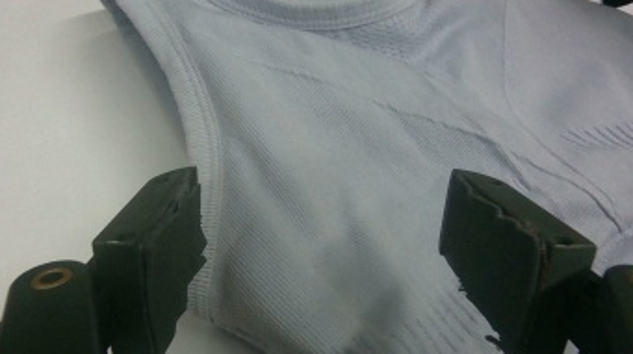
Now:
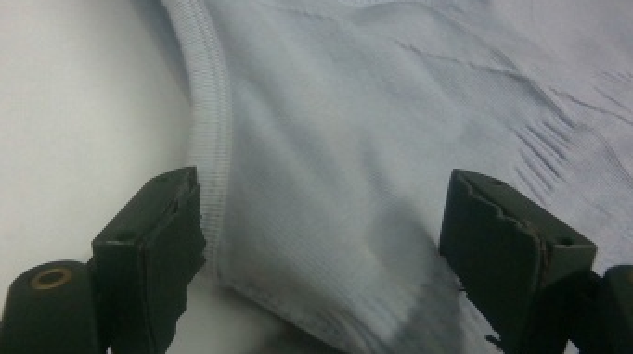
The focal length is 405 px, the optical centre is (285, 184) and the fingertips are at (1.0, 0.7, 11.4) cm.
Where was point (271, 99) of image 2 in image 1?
[260, 151]
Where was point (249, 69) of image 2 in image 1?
[239, 130]
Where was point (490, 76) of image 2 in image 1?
[461, 136]
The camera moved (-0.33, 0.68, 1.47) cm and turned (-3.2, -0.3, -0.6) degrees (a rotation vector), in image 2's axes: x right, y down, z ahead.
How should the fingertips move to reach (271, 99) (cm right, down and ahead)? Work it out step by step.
In image 1: (260, 151)
Lens distortion: small
Without the rotation = (260, 151) rotated by (3.2, 0.3, 0.6) degrees = (262, 128)
Disparity in y = 128 - 99 = 29 px
Pixels from centre = 128 - 184 = -56 px
Depth = (focal length * move down - pixels from centre * move ahead) / disparity = (405 * 0.68 - (-56) * 1.47) / 29 = (275.4 - (-82.32)) / 29 = 357.72 / 29 = 12.3 cm
Right of the camera = (x - centre x) * depth / focal length = (271 - 285) * 12.3 / 405 = -0.4 cm
Down from the camera = (y - centre y) * depth / focal length = (99 - 184) * 12.3 / 405 = -2.6 cm
Offset = (right, down, depth) - fingertips = (-0.4, -2.6, 12.3) - (1.0, 0.7, 11.4) = (-1.4, -3.3, 0.9) cm
Is that point where the fingertips would close? no
